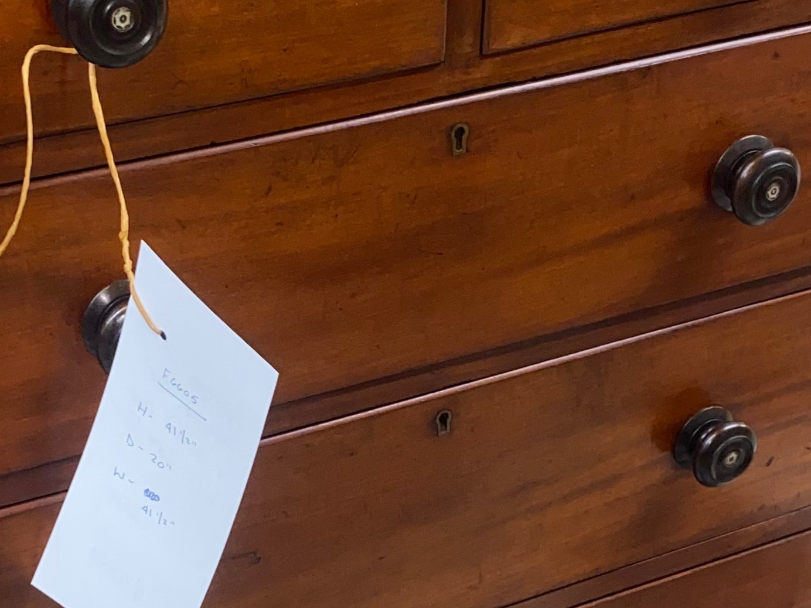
depth at the white paper price tag	4 ft
